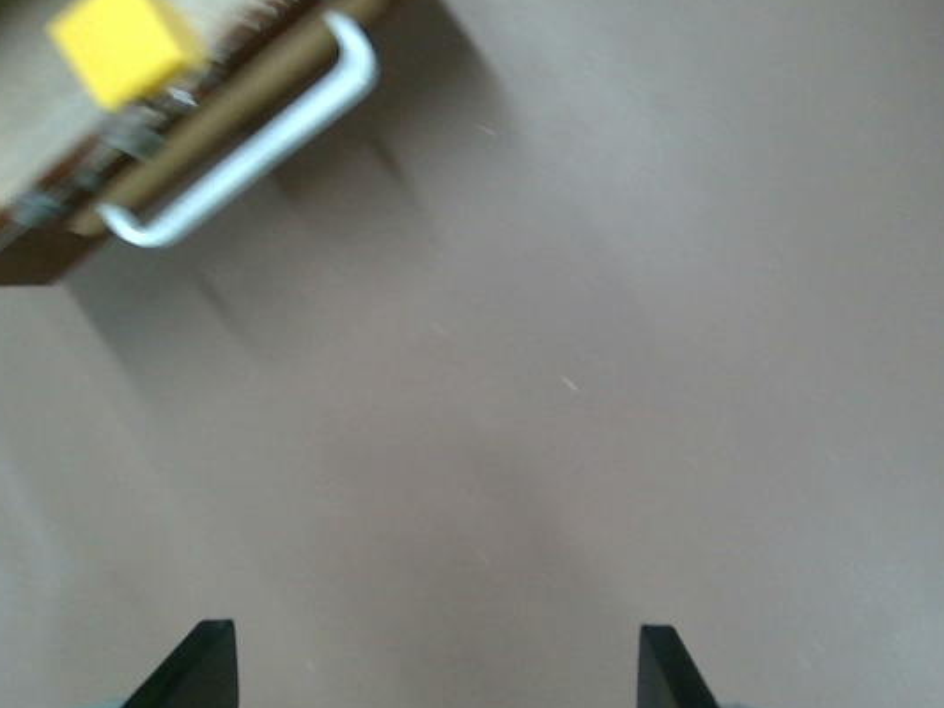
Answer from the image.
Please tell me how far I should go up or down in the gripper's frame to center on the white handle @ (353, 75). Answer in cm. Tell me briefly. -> You'd move 19.3 centimetres up.
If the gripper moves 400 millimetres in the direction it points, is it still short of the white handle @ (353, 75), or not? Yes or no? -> no
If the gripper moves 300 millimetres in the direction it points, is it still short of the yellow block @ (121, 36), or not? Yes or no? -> no
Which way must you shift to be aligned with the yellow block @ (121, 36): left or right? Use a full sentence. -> In the photo, the yellow block @ (121, 36) is found to the left of the gripper.
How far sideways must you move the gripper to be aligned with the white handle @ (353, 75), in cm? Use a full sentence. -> The lateral shift required before the jaws line up with the white handle @ (353, 75) is 5.4 centimetres left.
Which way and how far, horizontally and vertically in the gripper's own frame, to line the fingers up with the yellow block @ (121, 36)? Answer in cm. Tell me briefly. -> You'd move 16.8 centimetres left and 21.4 centimetres up.
